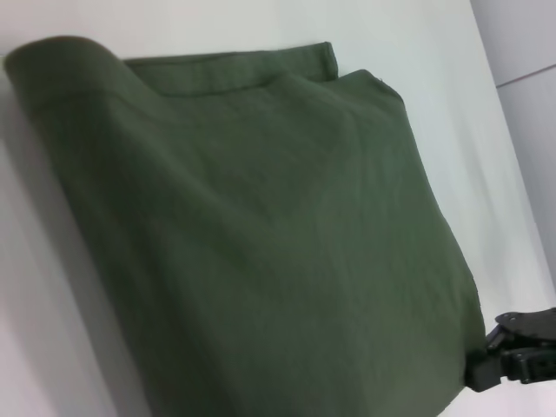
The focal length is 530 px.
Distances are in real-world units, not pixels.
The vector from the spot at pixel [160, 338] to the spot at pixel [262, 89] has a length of 0.153 m.
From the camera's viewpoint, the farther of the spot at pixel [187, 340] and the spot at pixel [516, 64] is the spot at pixel [516, 64].
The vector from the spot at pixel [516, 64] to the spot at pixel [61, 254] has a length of 0.720 m.
